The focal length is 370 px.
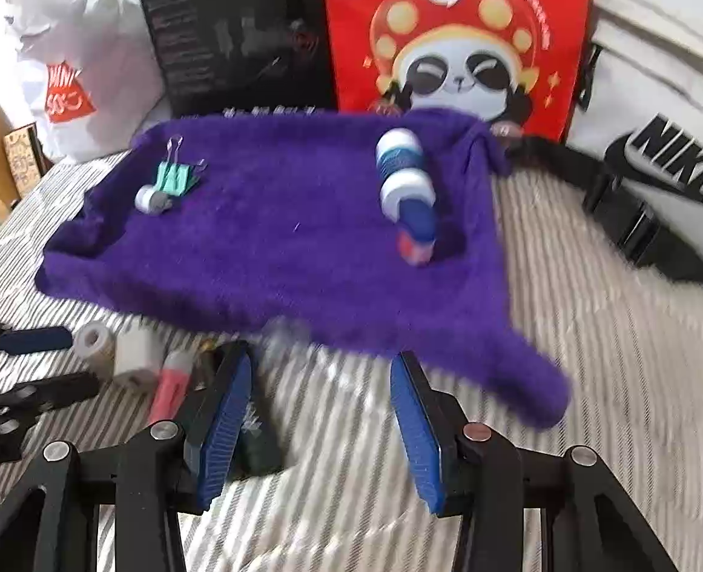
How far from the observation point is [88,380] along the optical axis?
0.163m

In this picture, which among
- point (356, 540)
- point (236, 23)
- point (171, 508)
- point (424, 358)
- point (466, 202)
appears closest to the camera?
point (171, 508)

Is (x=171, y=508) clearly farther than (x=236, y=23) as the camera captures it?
No

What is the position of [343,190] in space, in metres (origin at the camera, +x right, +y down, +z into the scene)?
(-0.006, -0.076, 0.290)

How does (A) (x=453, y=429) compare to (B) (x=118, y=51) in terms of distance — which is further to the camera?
(B) (x=118, y=51)

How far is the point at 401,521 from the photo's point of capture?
0.486 feet

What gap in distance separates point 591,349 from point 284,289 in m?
0.199

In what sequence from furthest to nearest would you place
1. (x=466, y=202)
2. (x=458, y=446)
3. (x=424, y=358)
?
(x=466, y=202) > (x=424, y=358) > (x=458, y=446)

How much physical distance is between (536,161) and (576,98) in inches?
3.02

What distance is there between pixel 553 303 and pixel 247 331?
0.194 m

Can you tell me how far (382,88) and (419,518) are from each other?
327mm

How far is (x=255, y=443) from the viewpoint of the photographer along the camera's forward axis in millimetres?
162

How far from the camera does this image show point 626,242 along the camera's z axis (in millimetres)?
228

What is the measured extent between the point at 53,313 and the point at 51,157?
32.2 centimetres

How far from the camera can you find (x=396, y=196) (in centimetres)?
24.3

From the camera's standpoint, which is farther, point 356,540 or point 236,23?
point 236,23

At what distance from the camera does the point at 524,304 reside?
220 mm

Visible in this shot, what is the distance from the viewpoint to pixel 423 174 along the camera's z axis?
0.808 ft

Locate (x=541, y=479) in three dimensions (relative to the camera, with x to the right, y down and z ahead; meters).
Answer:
(0.044, 0.044, 0.068)

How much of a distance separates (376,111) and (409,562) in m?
0.346

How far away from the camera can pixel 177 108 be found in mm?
378

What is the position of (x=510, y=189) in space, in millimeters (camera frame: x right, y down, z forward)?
(137, -80, 291)

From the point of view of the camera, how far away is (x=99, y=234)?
0.262 metres
